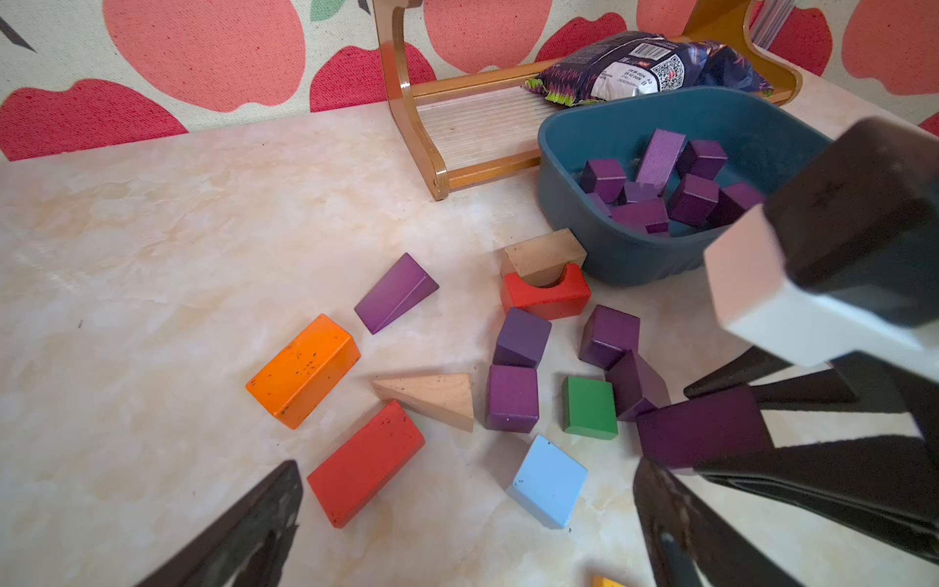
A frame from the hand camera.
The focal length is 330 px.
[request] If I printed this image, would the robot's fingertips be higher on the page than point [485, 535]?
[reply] Yes.
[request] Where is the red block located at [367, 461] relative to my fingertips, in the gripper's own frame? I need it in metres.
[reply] You'd move 0.054m left, 0.077m down and 0.061m forward.
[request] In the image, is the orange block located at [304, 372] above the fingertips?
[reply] Yes.
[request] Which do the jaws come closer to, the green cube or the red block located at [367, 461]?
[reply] Closer one's the red block.
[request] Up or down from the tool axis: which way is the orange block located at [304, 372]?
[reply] Move down.
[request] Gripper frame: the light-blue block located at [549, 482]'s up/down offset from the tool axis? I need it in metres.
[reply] Shift 0.071m down to line up.
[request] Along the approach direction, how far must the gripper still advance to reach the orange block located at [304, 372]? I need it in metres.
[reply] 0.093m from the fingertips.
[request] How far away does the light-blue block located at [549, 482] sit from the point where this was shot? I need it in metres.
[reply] Roughly 0.167m from the viewpoint.
